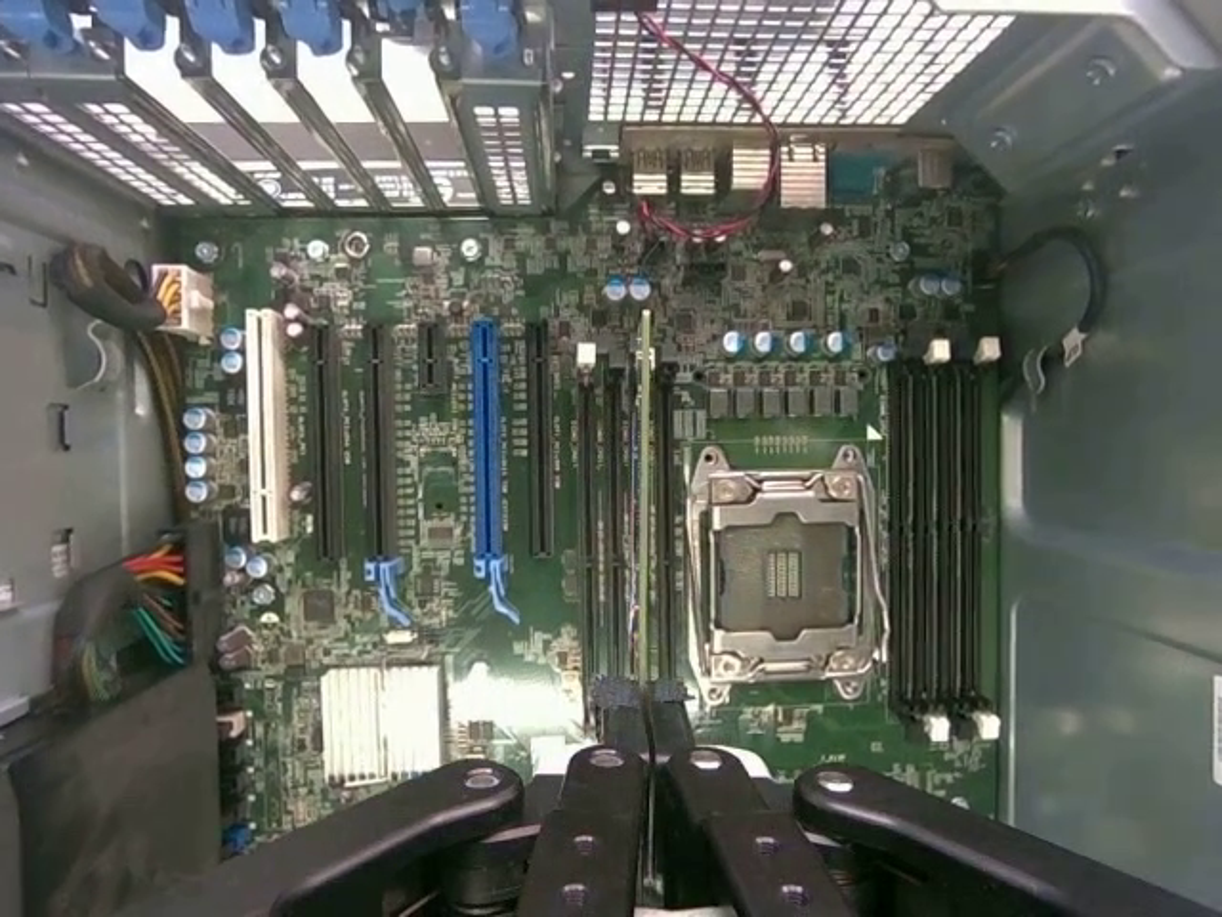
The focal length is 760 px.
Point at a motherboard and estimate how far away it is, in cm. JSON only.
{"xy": [520, 463], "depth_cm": 29.4}
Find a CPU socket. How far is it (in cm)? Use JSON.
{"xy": [787, 606], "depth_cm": 30.0}
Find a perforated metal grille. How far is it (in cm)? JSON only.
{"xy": [825, 62], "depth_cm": 21.9}
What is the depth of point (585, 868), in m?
0.08
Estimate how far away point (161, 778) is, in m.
0.23
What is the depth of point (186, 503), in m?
0.28
